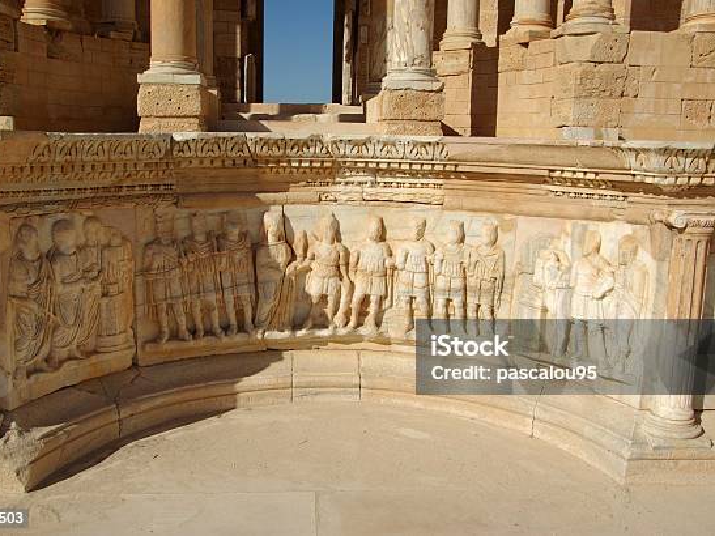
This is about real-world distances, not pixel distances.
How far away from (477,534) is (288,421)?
2315mm

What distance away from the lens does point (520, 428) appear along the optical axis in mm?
6466

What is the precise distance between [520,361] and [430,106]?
3.03m

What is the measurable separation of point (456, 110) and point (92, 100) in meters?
5.36

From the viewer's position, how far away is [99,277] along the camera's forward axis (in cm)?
619

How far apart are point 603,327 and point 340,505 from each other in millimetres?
2854

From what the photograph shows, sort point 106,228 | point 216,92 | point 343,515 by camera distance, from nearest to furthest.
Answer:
point 343,515
point 106,228
point 216,92

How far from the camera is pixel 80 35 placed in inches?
356

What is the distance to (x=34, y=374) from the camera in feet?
18.9

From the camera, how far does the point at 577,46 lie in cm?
838

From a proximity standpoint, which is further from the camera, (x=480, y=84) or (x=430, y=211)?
(x=480, y=84)

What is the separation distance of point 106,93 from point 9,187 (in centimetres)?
469

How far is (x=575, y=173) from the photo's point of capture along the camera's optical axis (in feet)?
19.8

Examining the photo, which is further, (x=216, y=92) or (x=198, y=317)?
(x=216, y=92)

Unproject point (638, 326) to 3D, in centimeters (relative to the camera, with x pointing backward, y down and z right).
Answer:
(-597, 50, 243)

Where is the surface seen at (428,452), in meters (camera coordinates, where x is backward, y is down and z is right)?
(-6.04, 1.63, 0.62)

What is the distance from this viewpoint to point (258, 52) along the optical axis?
19.2 metres

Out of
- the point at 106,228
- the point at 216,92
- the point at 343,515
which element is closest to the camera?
the point at 343,515

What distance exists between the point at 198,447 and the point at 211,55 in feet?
21.7

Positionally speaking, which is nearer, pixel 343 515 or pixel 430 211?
pixel 343 515

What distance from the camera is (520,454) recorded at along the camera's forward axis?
605 cm

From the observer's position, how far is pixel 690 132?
27.1 ft

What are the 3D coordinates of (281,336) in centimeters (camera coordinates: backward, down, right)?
(-722, 73, -80)
